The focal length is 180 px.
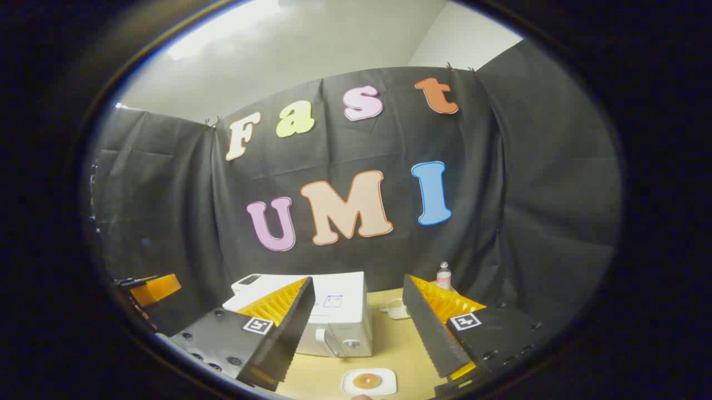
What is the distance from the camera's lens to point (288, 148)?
0.80 m

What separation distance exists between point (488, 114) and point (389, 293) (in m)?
1.16

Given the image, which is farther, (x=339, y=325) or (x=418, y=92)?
(x=418, y=92)

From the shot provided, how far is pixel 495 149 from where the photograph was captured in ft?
2.08

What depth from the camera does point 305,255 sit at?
818 mm

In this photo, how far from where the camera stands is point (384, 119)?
0.75 metres

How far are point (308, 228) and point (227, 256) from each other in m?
0.64

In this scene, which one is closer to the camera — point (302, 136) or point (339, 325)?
point (339, 325)

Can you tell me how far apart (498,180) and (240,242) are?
1.41m

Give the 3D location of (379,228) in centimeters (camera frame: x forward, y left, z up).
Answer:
(77.3, -10.3, -12.1)

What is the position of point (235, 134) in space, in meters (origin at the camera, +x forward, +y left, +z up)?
(0.821, 0.737, 0.482)

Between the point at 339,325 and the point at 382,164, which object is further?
the point at 382,164

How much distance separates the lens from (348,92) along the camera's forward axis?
775 millimetres

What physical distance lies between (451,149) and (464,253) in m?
0.57

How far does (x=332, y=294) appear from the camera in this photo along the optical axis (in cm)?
45.2

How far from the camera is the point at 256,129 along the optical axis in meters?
0.81

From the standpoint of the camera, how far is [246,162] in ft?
2.71

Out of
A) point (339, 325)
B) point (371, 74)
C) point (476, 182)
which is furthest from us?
point (371, 74)

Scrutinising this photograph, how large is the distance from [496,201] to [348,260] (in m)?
0.79

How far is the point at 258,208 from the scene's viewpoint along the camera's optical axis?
2.732 ft

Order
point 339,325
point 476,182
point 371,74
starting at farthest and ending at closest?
point 371,74, point 476,182, point 339,325

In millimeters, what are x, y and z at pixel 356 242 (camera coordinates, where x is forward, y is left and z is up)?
(790, -1, -196)

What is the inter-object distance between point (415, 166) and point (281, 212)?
671 mm
